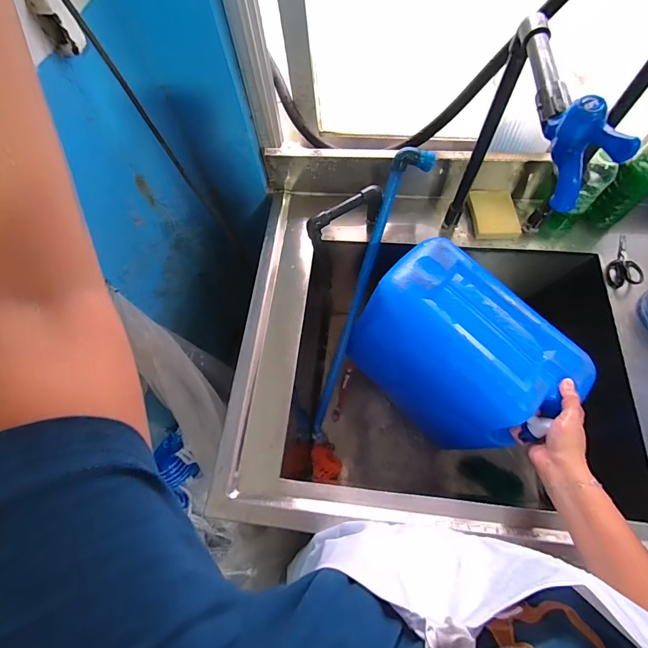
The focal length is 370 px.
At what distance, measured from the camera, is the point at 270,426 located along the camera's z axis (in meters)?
0.589

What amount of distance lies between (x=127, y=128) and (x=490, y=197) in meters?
0.633

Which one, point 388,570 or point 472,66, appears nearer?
point 388,570

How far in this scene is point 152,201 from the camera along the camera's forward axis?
62.4 cm

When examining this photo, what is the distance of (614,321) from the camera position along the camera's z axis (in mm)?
612

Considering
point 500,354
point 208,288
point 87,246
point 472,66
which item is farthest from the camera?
point 208,288

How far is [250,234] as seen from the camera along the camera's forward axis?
92.1 centimetres

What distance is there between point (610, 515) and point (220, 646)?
17.67 inches

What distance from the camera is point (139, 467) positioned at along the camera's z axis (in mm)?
155

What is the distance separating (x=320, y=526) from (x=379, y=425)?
1.348ft

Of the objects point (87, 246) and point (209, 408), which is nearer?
point (87, 246)

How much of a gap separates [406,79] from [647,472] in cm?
77.9

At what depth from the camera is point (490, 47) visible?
0.584 meters

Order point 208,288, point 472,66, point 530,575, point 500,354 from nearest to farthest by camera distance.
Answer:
1. point 530,575
2. point 500,354
3. point 472,66
4. point 208,288

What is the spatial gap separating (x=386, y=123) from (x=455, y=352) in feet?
1.727

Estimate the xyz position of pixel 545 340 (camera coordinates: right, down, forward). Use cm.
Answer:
(32.6, 2.2, 53.9)

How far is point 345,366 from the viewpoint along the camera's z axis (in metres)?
0.970

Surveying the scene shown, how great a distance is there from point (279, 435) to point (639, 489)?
0.533 metres

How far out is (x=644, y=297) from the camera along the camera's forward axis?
60.4 centimetres

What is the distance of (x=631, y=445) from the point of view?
568mm

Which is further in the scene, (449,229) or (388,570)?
(449,229)

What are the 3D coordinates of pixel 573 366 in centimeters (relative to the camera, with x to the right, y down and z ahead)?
(35.2, 5.7, 52.0)

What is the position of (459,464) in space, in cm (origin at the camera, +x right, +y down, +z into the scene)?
(31.4, 32.0, 87.3)
